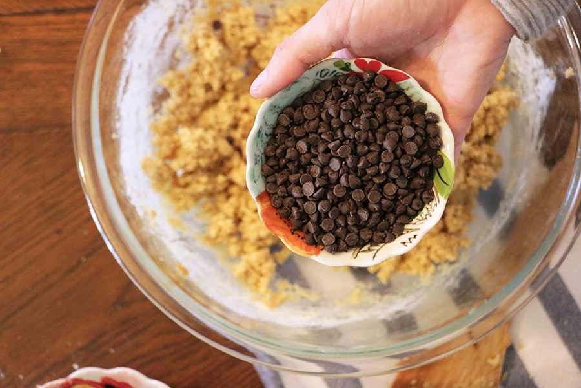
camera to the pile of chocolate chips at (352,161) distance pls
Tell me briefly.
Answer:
The pile of chocolate chips at (352,161) sits about 0.288 m away.
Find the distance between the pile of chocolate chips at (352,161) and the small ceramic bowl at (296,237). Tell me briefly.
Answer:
approx 0.047 m
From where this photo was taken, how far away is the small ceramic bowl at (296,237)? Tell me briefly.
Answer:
Looks like 0.297 m.
